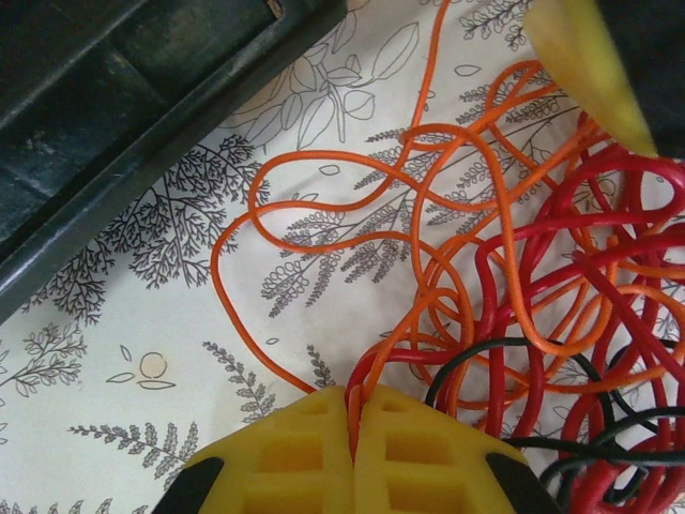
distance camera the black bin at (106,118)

8.2 centimetres.

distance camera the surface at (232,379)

11.1 centimetres.

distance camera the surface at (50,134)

7.9 centimetres.

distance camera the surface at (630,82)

6.3 centimetres.

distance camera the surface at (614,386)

9.2 centimetres.

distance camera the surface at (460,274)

11.0 centimetres.

